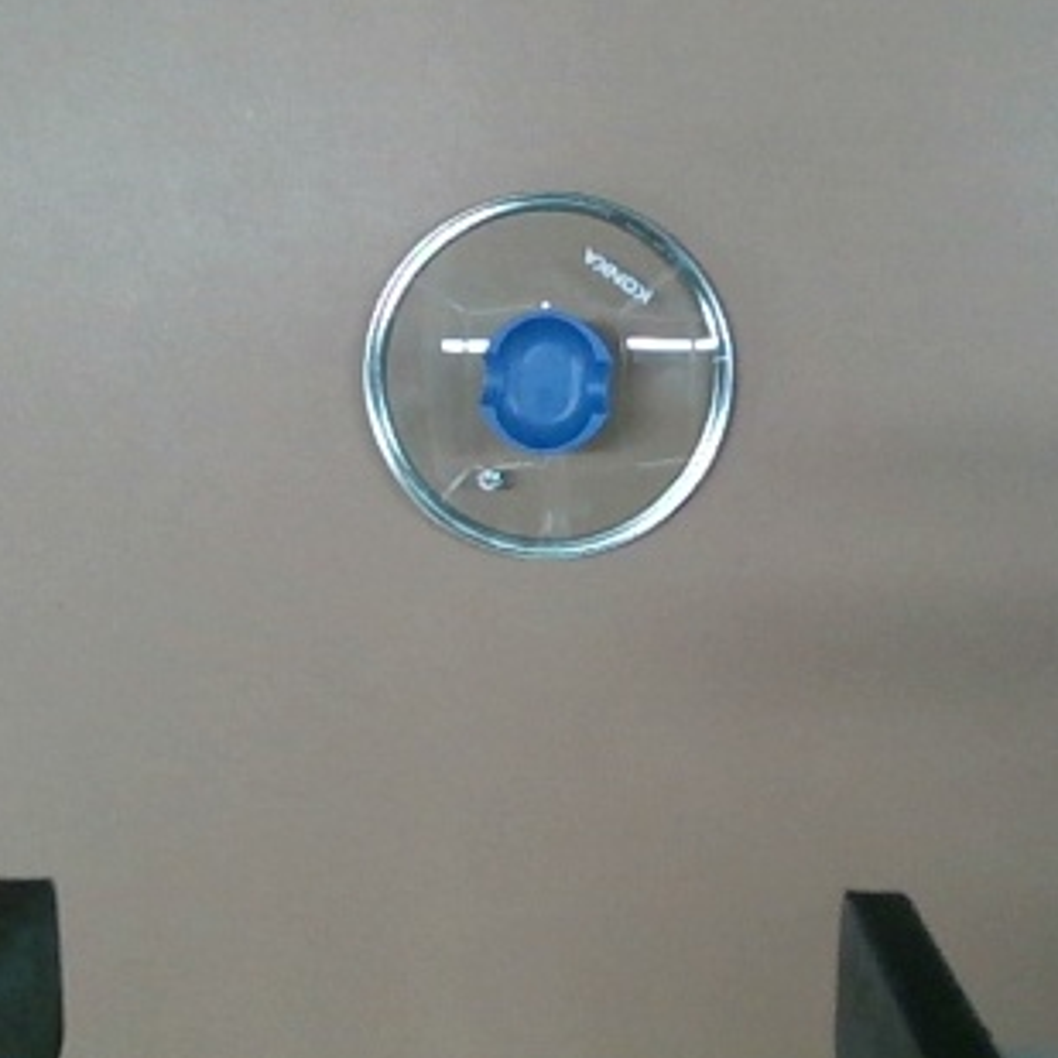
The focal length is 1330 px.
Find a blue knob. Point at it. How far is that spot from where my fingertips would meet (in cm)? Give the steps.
Where the fingertips would meet: pixel (451, 968), depth ≈ 16.4 cm
Blue knob: pixel (549, 368), depth ≈ 56.8 cm
Ahead = object depth - fingertip depth = 56.8 - 16.4 = 40.4 cm
Right of the fingertips ≈ 1.7 cm
Down from the fingertips ≈ -10.4 cm
Distance = √(ahead² + right² + down²) = √(40.4² + 1.7² + (-10.4)²) = 41.8 cm
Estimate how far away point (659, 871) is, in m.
0.66
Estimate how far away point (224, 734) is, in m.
0.66
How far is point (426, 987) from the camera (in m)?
0.67
